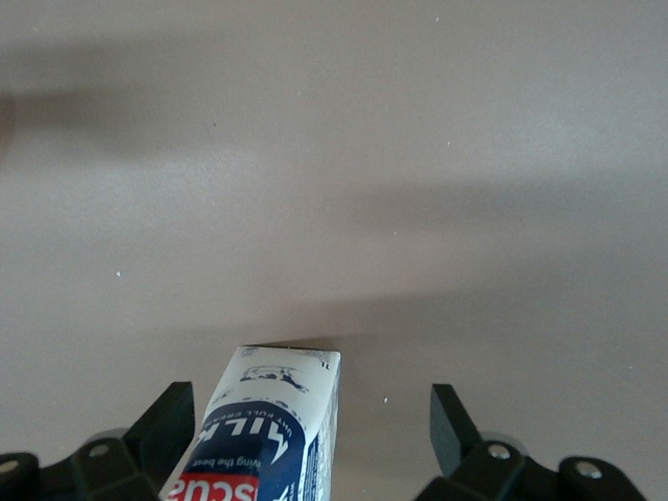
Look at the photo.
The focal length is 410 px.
### Give me the range from the camera to the milk at pixel <275, 419>. Answer in mm.
179 millimeters

### Estimate the distance between the camera and point <606, 306>. Answer in mm.
297 millimeters

### What is the distance between the camera and point <413, 359>, in mm?
301 millimeters

### Please give distance of point <606, 306> from point <469, 205>. Answer in mm.
130 millimeters

### Point <551, 422> is how far from the camera, in mm?
312 millimeters

